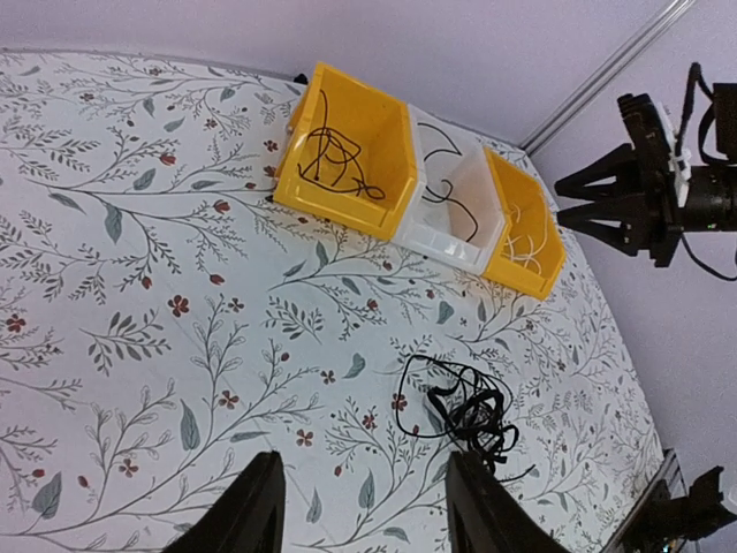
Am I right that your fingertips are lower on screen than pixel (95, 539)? No.
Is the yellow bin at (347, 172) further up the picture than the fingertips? Yes.
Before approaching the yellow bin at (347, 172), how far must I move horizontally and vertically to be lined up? Left 22 mm; up 1 mm.
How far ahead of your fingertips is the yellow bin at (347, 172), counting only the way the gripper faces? About 378 mm.
